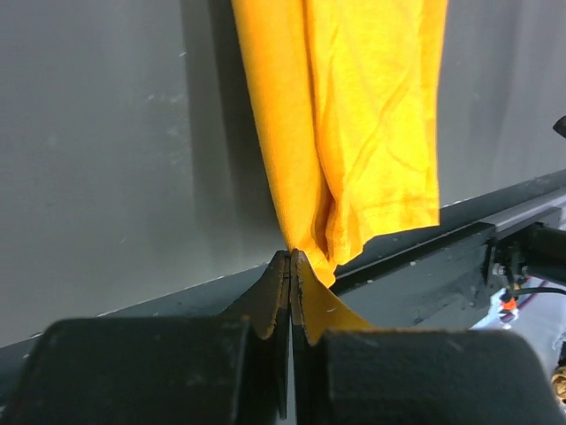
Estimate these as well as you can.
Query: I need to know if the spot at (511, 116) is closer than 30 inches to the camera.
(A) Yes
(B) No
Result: (A) Yes
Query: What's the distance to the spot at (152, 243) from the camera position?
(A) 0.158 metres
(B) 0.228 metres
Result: (A) 0.158 metres
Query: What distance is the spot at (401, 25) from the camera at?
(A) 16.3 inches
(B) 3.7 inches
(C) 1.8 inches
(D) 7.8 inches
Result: (D) 7.8 inches
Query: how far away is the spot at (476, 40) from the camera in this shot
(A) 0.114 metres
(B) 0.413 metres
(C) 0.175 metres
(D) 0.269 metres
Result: (D) 0.269 metres
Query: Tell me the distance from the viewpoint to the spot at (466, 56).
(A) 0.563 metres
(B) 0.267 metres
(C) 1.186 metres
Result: (B) 0.267 metres
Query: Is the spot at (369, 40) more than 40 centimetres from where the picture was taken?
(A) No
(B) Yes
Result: (A) No
